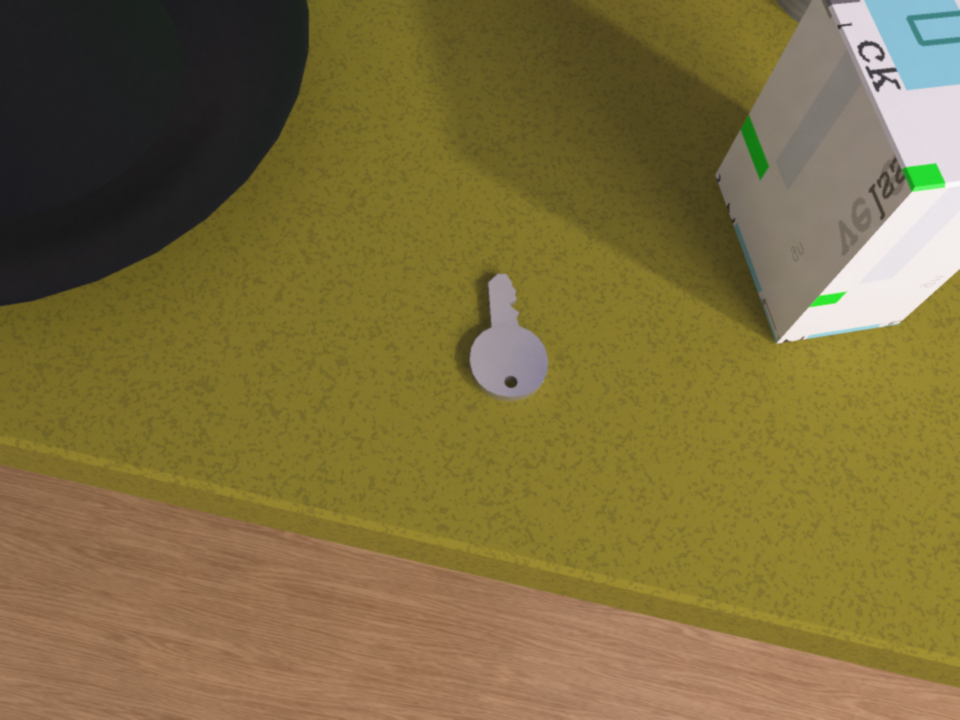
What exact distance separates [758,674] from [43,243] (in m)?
1.117

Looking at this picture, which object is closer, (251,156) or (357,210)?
(251,156)

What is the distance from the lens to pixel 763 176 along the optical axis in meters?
0.299

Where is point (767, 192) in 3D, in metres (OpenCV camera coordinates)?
(0.088, -0.051, 0.298)

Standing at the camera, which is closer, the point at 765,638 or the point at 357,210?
the point at 765,638

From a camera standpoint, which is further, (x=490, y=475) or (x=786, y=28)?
(x=786, y=28)

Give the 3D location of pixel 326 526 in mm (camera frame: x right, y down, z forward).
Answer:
(-44, 48, 280)

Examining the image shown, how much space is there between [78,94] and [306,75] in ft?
0.242

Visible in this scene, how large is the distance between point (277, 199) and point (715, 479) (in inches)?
6.36

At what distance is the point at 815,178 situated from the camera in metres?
0.270

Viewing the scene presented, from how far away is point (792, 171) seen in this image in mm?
282

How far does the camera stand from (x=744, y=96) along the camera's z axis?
0.348 m

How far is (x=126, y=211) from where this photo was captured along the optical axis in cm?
29.0

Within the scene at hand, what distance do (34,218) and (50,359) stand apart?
4.5 centimetres

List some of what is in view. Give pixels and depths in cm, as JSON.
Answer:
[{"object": "key", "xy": [506, 349], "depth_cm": 29.3}]

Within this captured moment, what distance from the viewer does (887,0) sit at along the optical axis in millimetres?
254

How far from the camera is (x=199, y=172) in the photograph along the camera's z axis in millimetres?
293

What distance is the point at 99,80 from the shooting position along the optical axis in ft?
1.042
